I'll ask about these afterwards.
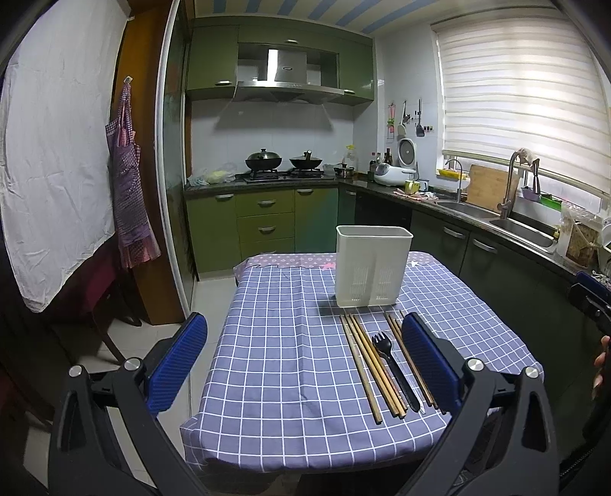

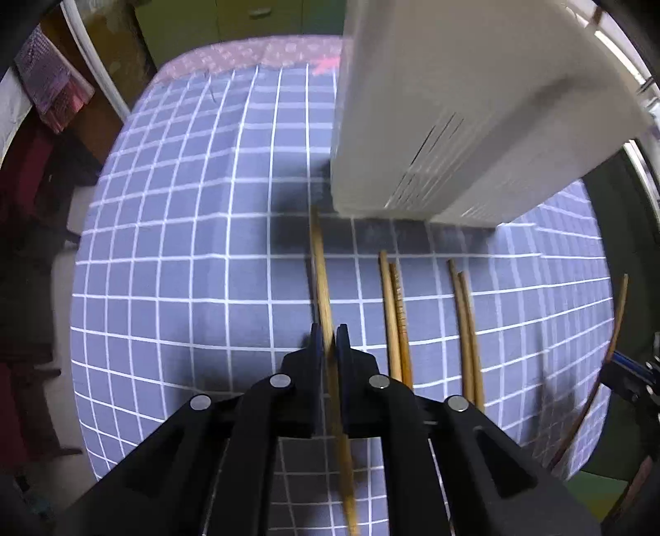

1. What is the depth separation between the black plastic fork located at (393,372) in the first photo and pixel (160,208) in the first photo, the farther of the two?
0.75 meters
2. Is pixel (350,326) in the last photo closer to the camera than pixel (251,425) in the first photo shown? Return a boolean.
true
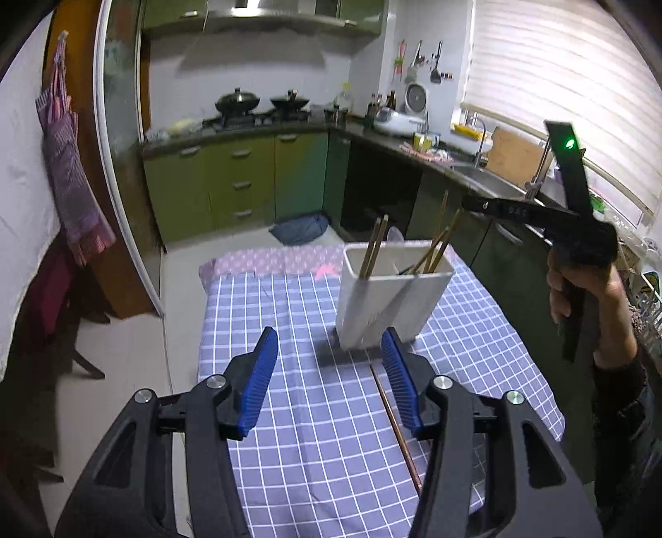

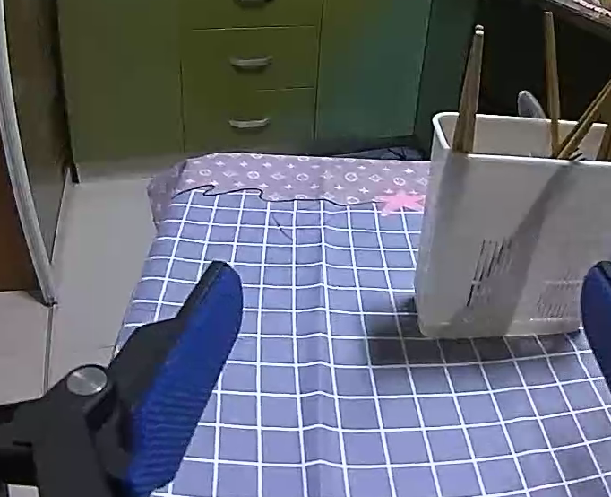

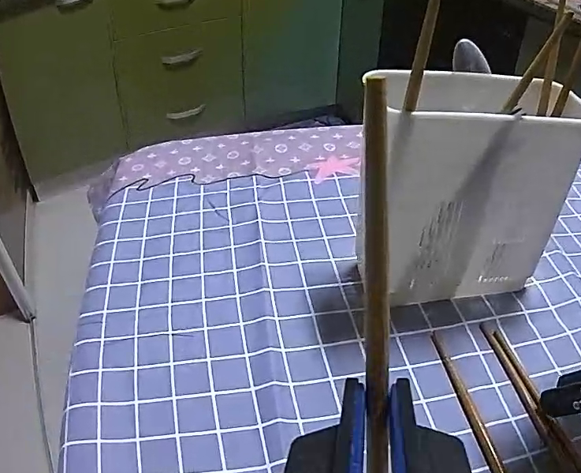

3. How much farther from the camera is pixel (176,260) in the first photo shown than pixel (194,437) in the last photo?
1.02 meters
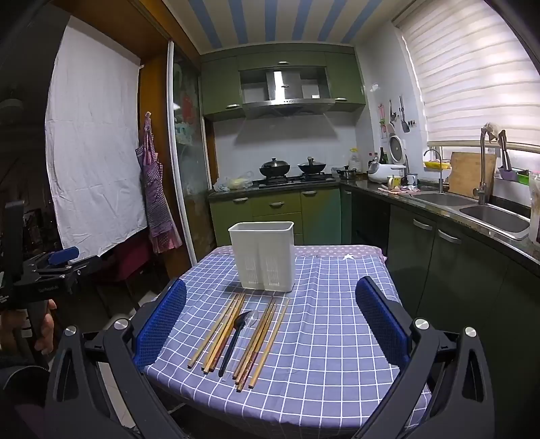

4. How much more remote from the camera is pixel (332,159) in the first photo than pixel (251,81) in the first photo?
0.91 meters
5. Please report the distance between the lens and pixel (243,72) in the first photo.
1.77 meters
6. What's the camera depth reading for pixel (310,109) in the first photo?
2.14 meters
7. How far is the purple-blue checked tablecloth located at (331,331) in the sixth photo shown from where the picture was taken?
0.33 meters
